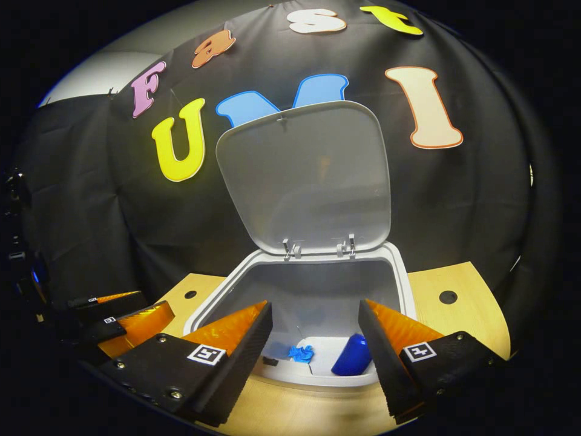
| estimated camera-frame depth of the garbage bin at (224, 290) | 24.8 cm. |
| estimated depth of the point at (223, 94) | 49.8 cm. |
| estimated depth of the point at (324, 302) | 32.8 cm. |
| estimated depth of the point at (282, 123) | 20.8 cm. |
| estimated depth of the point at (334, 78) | 40.4 cm. |
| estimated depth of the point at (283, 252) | 30.5 cm. |
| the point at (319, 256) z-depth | 28.5 cm. |
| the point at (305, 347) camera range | 36.7 cm. |
